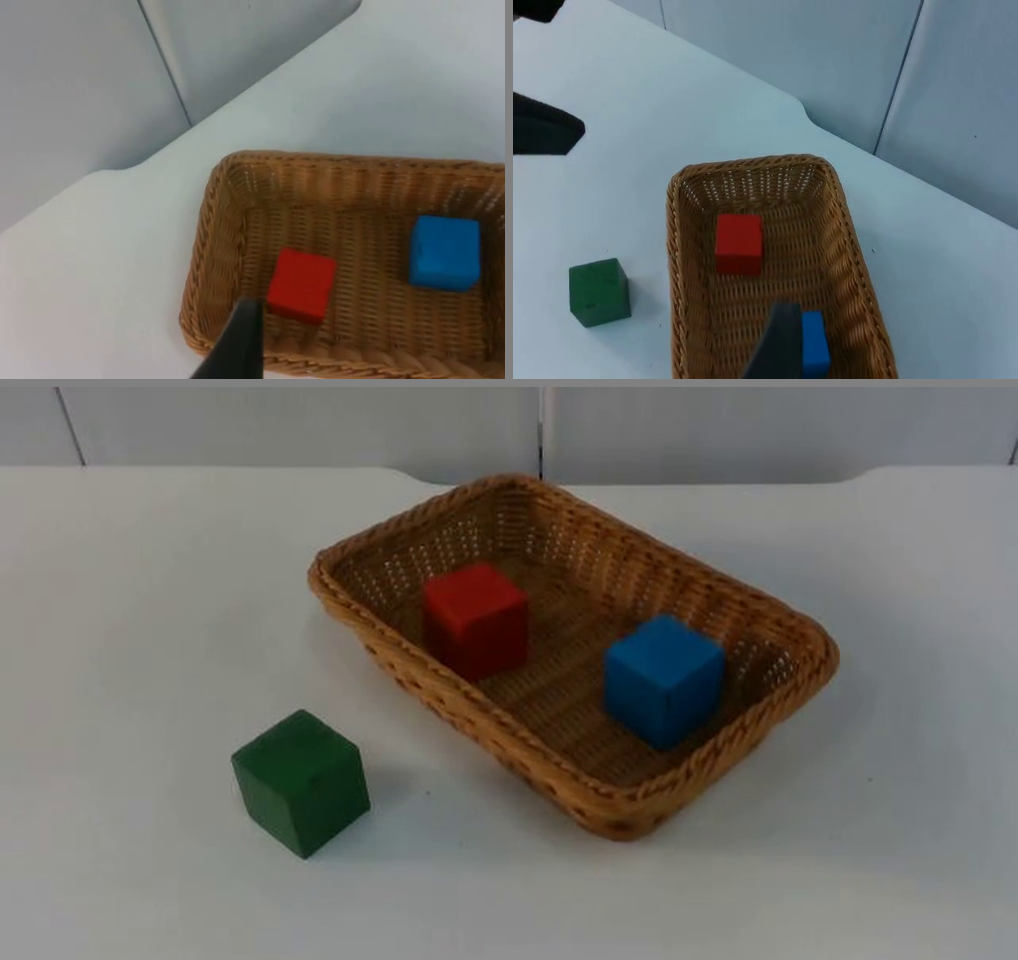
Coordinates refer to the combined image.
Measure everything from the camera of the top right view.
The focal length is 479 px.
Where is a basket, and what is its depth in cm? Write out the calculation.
Location: (675, 238)
Endpoints: (669, 274), (866, 265)
Apparent size = sqrt((866 - 669)^2 + (274 - 265)^2) = 197 px
True size ≈ 19.8 cm
Depth = focal length * true size / apparent size = 479 * 19.8 / 197 = 48.1 cm
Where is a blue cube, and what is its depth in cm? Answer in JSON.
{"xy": [812, 352], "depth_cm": 43.8}
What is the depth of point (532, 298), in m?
0.530
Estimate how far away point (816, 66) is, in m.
0.646
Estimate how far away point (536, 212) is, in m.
0.593
